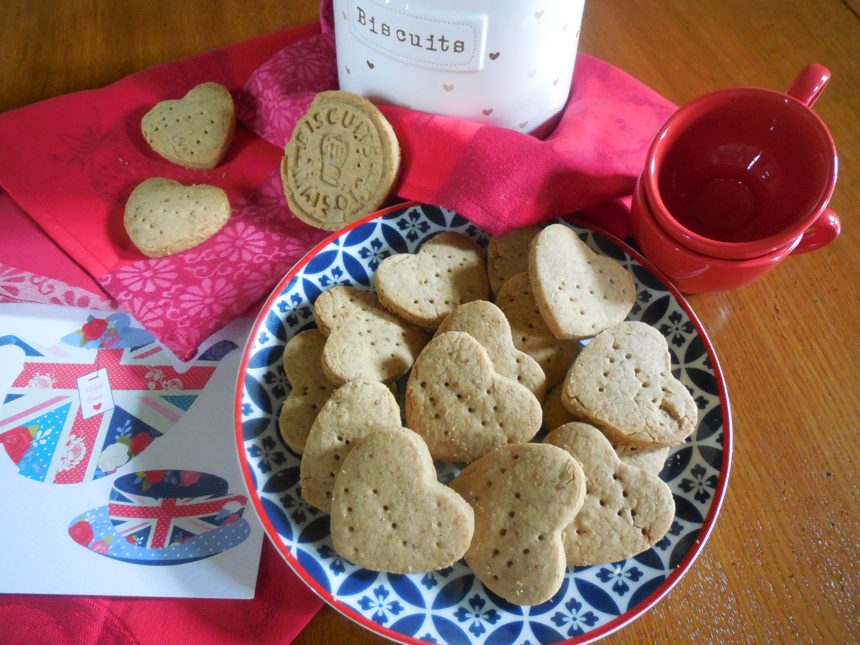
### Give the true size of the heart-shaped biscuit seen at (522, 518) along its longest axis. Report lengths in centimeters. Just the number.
5.3

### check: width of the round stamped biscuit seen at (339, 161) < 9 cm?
Yes.

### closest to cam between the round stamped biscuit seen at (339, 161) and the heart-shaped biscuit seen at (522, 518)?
heart-shaped biscuit

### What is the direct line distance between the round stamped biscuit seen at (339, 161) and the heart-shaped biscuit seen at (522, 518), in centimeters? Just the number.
16.7

